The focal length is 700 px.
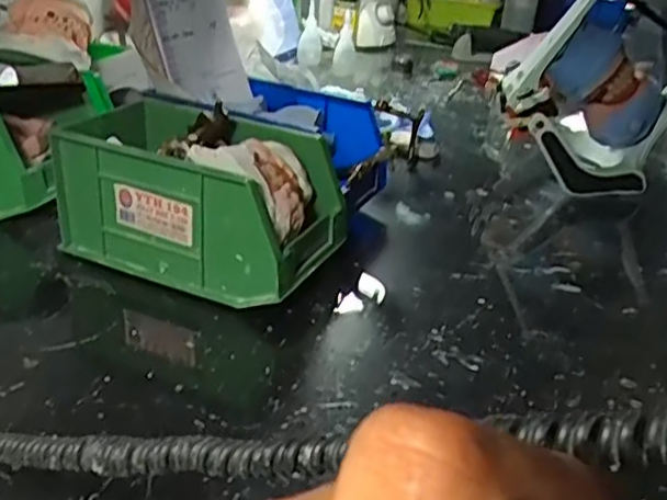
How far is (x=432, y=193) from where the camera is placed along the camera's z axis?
62.5cm

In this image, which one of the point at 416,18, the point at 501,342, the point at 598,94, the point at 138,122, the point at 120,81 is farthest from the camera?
the point at 416,18

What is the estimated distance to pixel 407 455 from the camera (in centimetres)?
8.5

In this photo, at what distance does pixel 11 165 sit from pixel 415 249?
11.69 inches

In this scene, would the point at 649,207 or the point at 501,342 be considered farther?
the point at 649,207

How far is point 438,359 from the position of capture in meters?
0.40

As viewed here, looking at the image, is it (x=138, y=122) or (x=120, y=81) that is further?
(x=120, y=81)

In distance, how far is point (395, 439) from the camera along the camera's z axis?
87mm

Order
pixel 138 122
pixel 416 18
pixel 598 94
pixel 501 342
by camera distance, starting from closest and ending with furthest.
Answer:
pixel 501 342, pixel 138 122, pixel 598 94, pixel 416 18

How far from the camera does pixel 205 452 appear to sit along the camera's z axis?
192mm

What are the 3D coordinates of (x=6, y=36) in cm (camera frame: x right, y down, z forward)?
(-26.3, -17.1, 55.9)

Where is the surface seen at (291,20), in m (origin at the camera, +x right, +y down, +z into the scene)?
(-0.063, -0.340, 1.032)

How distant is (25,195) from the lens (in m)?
0.49

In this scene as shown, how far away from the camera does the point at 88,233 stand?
0.46 metres

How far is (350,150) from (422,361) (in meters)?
0.22

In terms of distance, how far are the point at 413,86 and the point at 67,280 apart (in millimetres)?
673

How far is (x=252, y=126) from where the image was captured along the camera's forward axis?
1.566 ft

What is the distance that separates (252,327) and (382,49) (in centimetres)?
87.1

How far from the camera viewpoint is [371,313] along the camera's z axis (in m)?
0.43

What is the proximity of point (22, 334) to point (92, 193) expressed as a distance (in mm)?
101

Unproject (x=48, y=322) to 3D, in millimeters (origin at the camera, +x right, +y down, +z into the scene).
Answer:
(-161, 41, 395)

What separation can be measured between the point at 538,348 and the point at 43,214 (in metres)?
0.35

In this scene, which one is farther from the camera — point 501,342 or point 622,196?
point 622,196
